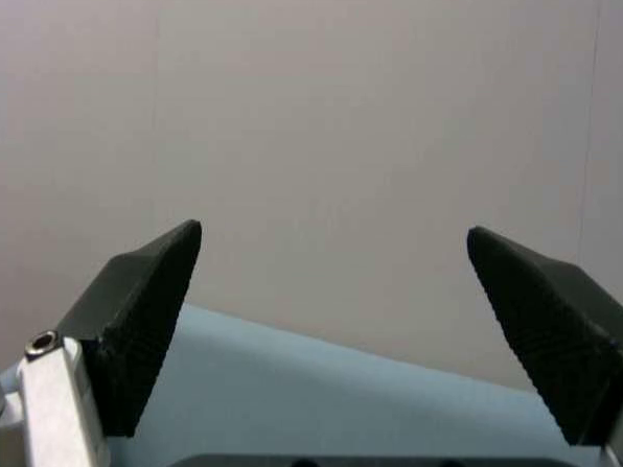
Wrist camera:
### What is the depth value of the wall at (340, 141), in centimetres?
85.4 cm

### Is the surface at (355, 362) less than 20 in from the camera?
No

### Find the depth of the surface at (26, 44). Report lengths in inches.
46.5 in

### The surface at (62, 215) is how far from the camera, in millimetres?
1174 mm

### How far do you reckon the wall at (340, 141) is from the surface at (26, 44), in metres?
1.181 m

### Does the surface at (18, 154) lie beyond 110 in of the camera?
No

